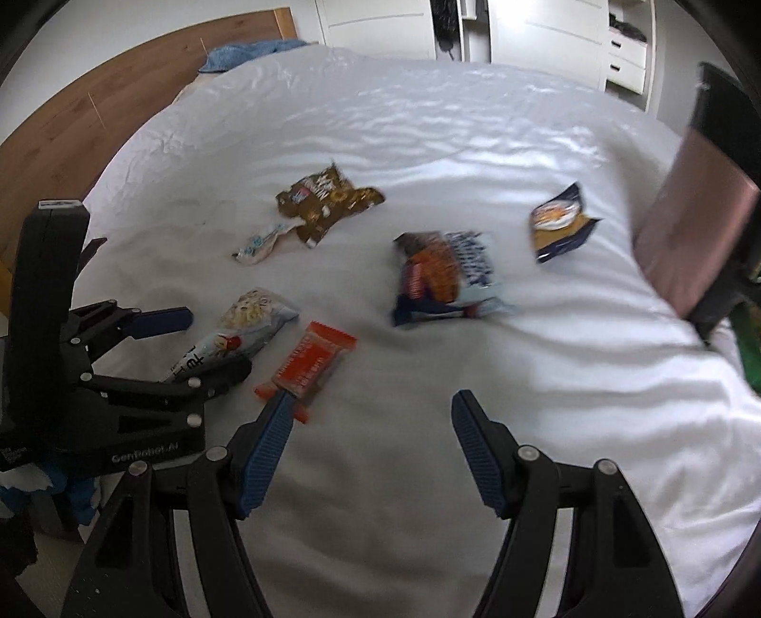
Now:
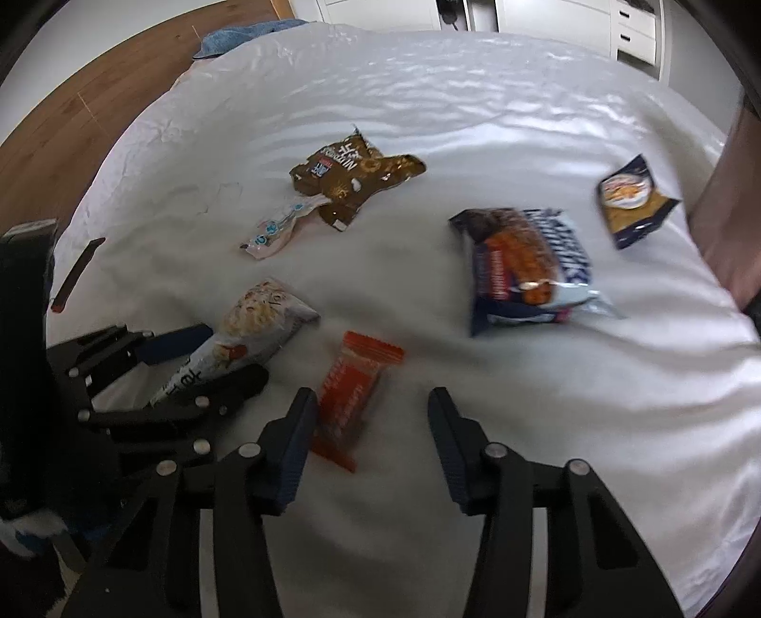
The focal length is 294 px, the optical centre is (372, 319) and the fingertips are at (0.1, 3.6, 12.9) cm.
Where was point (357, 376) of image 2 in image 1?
[319, 351]
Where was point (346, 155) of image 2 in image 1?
[322, 186]
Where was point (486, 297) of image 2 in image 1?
[404, 297]
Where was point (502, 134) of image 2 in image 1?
[456, 169]
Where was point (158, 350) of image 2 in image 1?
[146, 327]
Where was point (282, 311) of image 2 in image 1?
[269, 310]
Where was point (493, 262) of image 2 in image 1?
[413, 272]
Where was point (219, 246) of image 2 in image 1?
[214, 254]
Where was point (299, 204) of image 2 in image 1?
[281, 223]
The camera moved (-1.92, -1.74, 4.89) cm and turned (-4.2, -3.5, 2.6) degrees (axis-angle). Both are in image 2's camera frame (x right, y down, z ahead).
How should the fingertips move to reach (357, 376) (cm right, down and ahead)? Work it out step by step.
Same point in image 1: (319, 351)
Lens distortion: small
With the camera's turn undone = (319, 351) rotated by (4.2, 3.5, -2.6) degrees = (339, 331)
Shift in y = 331 - 376 = -45 px
Pixels from centre = 331 - 319 = 12 px
Depth = (focal length * move down - pixels from centre * move ahead) / shift = (294 * (-1.74) - 12 * 4.89) / (-45) = (-511.56 - 58.68) / (-45) = -570.24 / (-45) = 12.7 cm
Right of the camera = (x - centre x) * depth / focal length = (357 - 372) * 12.7 / 294 = -0.6 cm
Down from the camera = (y - centre y) * depth / focal length = (376 - 319) * 12.7 / 294 = 2.5 cm
Offset = (right, down, depth) - fingertips = (-0.6, 2.5, 12.7) - (0.1, 3.6, 12.9) = (-0.7, -1.1, -0.2) cm
Is that point where the fingertips would close? maybe
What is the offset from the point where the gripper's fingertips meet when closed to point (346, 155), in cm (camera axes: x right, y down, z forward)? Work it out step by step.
Same point in image 1: (322, 186)
Lens distortion: too large to triangulate
Estimated depth ~ 20.4 cm
Right of the camera ~ -2.0 cm
Down from the camera ~ -12.9 cm
Offset = (right, down, depth) - fingertips = (-2.0, -12.9, 20.4) - (0.1, 3.6, 12.9) = (-2.1, -16.5, 7.5) cm
Is that point where the fingertips would close? no
